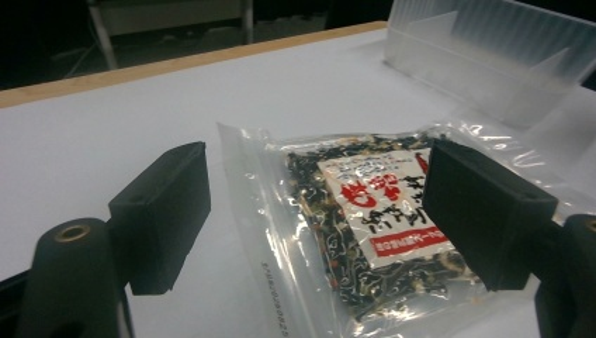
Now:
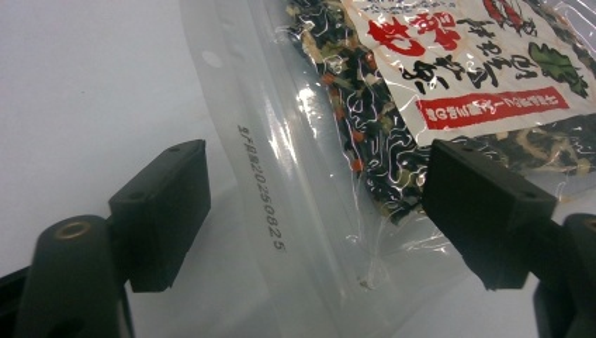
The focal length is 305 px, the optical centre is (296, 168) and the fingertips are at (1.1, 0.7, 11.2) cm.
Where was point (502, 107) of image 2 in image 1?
[427, 238]
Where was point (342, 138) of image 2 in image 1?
[324, 265]
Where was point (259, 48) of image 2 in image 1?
[271, 207]
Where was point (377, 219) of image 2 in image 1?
[347, 319]
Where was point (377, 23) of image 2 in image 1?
[346, 186]
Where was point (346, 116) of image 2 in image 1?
[326, 250]
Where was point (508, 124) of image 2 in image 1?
[432, 249]
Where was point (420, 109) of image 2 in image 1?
[373, 243]
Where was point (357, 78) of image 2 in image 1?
[333, 225]
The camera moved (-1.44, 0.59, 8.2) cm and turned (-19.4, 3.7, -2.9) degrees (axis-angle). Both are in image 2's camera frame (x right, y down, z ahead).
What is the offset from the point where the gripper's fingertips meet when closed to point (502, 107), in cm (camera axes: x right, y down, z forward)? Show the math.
Match in image 1: (427, 238)
Lens distortion: small
With the camera's turn undone = (427, 238) rotated by (19.4, -3.7, 2.9) degrees = (401, 139)
Shift in x = 401 - 502 = -101 px
Pixels from centre = 401 - 296 = 105 px
Depth = (focal length * move right - pixels from centre * move ahead) / shift = (305 * (-1.44) - 105 * 8.2) / (-101) = (-439.2 - 861) / (-101) = -1300.2 / (-101) = 12.9 cm
Right of the camera = (x - centre x) * depth / focal length = (502 - 296) * 12.9 / 305 = 8.7 cm
Down from the camera = (y - centre y) * depth / focal length = (107 - 168) * 12.9 / 305 = -2.6 cm
Offset = (right, down, depth) - fingertips = (8.7, -2.6, 12.9) - (1.1, 0.7, 11.2) = (7.6, -3.3, 1.7) cm
Would the fingertips close on that exact spot? no
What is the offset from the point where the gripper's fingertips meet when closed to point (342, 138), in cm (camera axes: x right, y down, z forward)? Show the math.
Match in image 1: (324, 265)
Lens distortion: small
With the camera's turn undone = (324, 265) rotated by (19.4, -3.7, 2.9) degrees = (301, 159)
Shift in x = 301 - 342 = -41 px
Pixels from centre = 301 - 296 = 5 px
Depth = (focal length * move right - pixels from centre * move ahead) / shift = (305 * (-1.44) - 5 * 8.2) / (-41) = (-439.2 - 41) / (-41) = -480.2 / (-41) = 11.7 cm
Right of the camera = (x - centre x) * depth / focal length = (342 - 296) * 11.7 / 305 = 1.8 cm
Down from the camera = (y - centre y) * depth / focal length = (138 - 168) * 11.7 / 305 = -1.2 cm
Offset = (right, down, depth) - fingertips = (1.8, -1.2, 11.7) - (1.1, 0.7, 11.2) = (0.7, -1.9, 0.5) cm
Would the fingertips close on that exact spot? maybe
